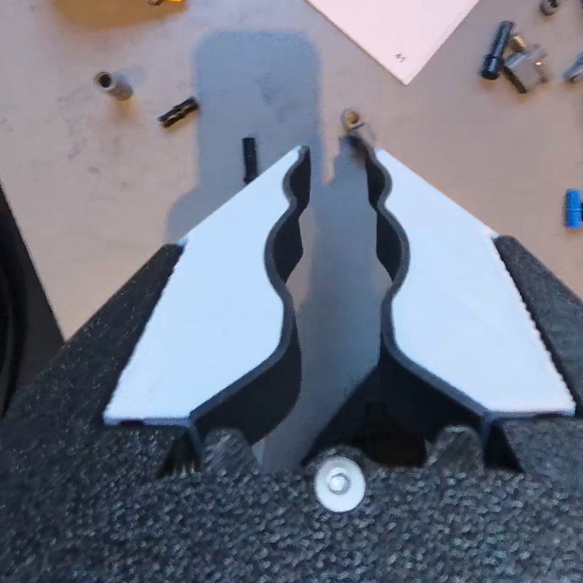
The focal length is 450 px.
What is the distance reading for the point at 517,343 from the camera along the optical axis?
0.073 m

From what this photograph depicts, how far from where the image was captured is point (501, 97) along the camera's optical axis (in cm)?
16.4

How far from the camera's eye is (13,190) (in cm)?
18.3

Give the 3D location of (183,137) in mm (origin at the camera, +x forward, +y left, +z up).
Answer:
(175, 43, 63)

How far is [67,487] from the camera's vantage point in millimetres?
65

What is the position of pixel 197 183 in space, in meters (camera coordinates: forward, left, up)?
(0.179, 0.037, 0.046)

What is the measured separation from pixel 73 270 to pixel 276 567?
0.165 metres

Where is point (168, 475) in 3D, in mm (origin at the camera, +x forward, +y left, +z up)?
(65, 15, -22)

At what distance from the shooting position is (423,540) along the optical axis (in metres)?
0.053

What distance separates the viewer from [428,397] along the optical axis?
2.83 inches

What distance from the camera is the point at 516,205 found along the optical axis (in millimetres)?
174

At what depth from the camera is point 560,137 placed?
16.6 centimetres

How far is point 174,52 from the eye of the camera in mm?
167
